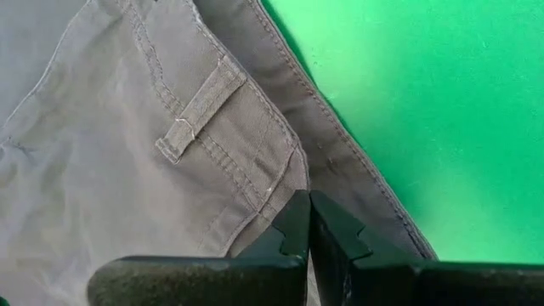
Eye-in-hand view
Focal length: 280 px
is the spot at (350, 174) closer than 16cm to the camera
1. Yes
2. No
1
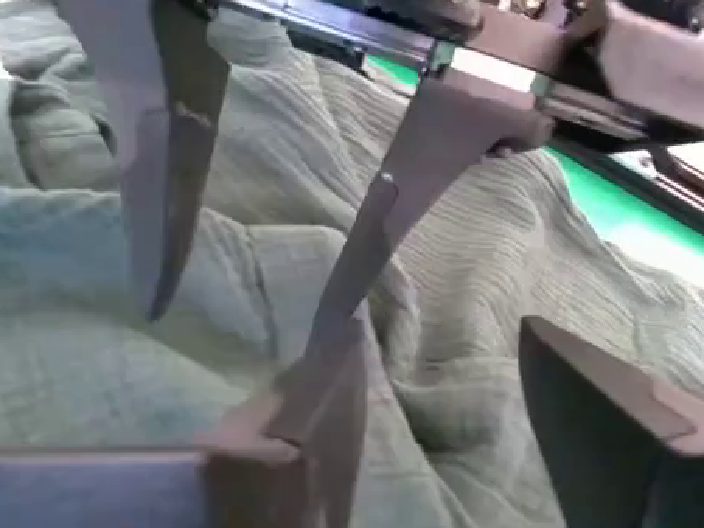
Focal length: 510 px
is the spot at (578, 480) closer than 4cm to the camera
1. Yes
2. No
2
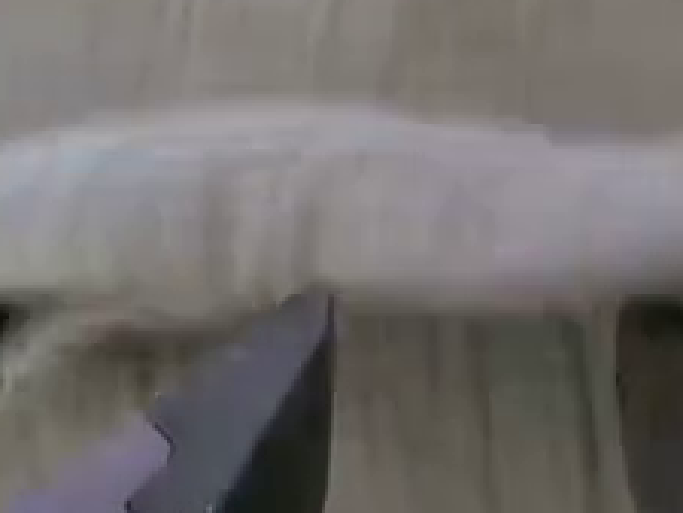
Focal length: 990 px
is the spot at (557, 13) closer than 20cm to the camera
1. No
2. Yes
2
